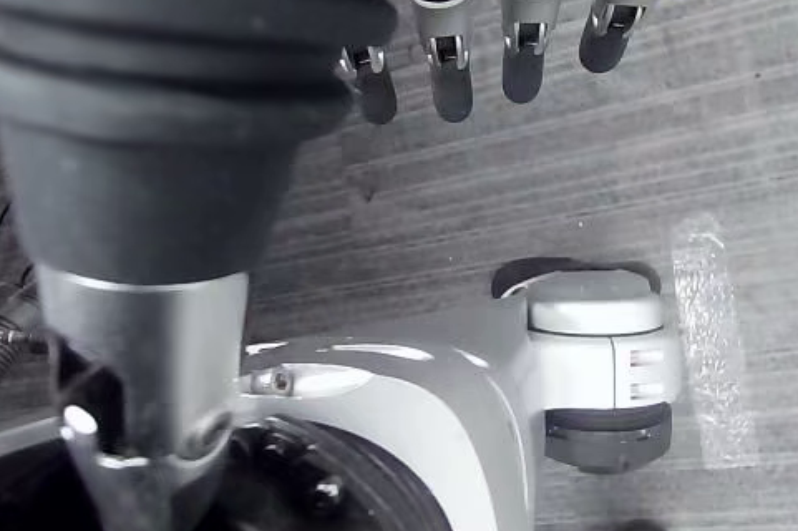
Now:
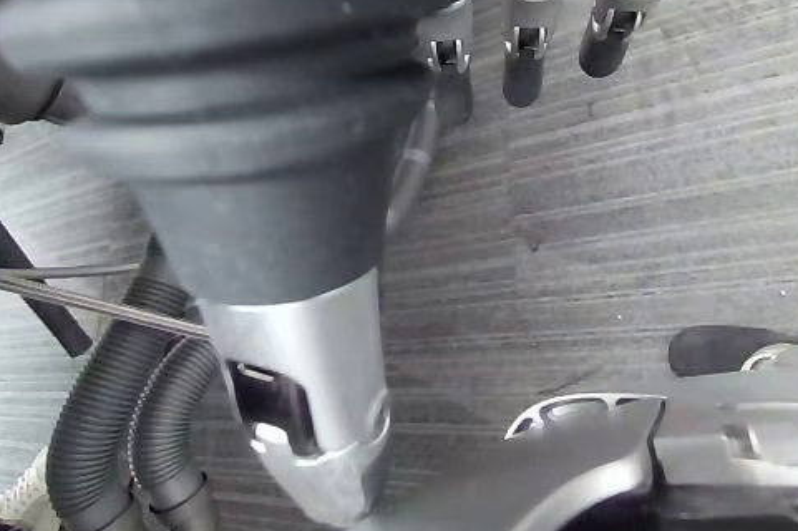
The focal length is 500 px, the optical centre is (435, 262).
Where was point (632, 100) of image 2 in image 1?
hidden
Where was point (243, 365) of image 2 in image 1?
on the gripper
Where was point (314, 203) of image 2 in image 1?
on the gripper
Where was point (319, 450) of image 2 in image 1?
on the gripper
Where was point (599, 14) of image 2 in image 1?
on the gripper
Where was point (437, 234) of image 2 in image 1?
hidden
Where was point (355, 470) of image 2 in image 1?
on the gripper
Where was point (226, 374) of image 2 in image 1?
on the gripper
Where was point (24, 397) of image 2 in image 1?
out of view
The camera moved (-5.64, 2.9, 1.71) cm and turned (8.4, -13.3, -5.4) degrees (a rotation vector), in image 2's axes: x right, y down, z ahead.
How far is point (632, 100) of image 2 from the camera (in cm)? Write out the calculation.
In image 1: hidden, so can't triangulate
Depth ≈ 59.8 cm
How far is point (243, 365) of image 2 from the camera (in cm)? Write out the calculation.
In image 1: it moves with the camera, so can't triangulate
Depth ≈ 5.9 cm
